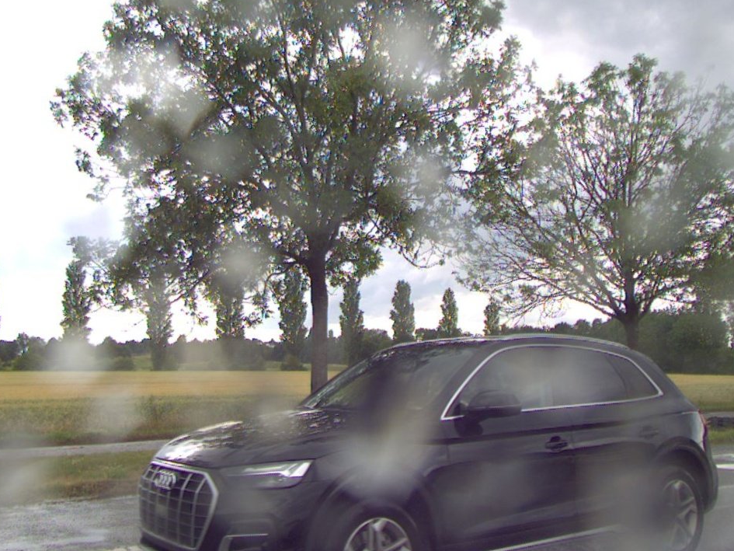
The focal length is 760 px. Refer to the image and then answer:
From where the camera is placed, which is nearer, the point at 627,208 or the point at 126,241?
the point at 126,241

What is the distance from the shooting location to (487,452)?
15.4 ft

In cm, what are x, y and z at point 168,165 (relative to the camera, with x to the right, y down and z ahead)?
(-380, -202, 1443)

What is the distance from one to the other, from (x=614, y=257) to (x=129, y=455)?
21125 millimetres

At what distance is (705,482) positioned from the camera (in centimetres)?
622

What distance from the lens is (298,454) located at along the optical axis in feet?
16.7

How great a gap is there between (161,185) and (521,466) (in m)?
14.6

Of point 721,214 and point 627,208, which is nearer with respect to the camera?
point 627,208

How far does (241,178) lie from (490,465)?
1524cm

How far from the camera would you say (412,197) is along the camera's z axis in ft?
65.1

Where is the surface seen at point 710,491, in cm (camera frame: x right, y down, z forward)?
(269, 166, 635)

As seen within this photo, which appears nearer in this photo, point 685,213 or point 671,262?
point 671,262

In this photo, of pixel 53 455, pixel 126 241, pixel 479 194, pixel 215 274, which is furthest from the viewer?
pixel 479 194

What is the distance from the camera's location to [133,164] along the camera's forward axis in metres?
16.1

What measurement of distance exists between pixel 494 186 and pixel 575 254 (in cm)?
341

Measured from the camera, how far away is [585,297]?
2931 cm

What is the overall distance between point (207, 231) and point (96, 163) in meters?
3.84

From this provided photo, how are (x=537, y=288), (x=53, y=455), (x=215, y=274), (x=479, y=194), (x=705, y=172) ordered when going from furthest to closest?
(x=537, y=288)
(x=479, y=194)
(x=705, y=172)
(x=215, y=274)
(x=53, y=455)

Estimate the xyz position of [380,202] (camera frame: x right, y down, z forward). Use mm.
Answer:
(254, -1477, 16571)

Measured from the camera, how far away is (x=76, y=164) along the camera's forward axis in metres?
19.0

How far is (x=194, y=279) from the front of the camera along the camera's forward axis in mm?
21158

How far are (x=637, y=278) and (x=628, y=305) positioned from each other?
14.2 feet

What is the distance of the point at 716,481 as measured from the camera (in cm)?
629
